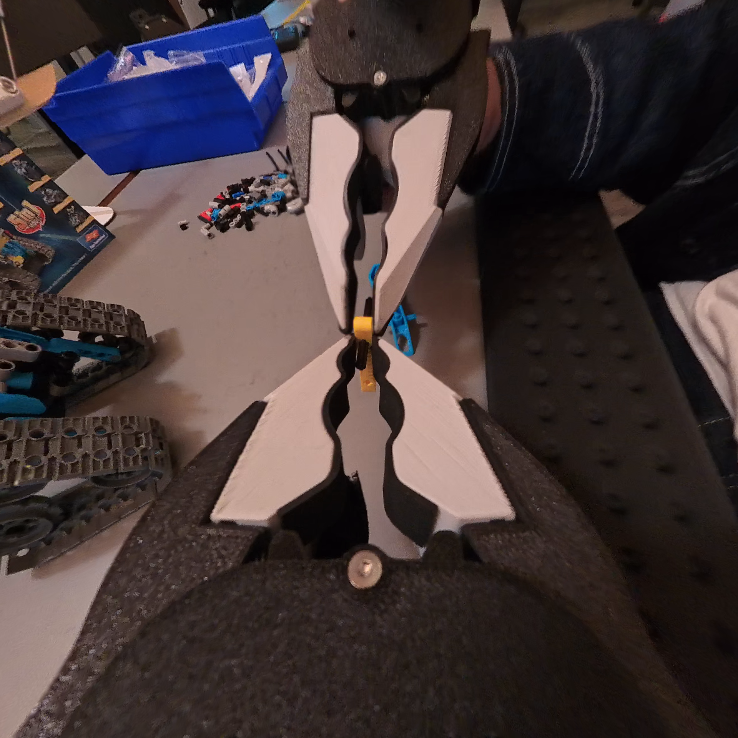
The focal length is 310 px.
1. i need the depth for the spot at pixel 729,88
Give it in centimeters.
21.2 cm.
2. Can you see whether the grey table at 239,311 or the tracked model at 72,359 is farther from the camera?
The grey table.
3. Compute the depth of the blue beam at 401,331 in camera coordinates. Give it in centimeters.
23.0 cm.
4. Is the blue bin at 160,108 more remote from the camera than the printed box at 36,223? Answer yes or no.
Yes.
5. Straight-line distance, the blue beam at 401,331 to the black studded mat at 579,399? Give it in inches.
4.6 in.
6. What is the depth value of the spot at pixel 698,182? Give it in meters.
0.221 m.
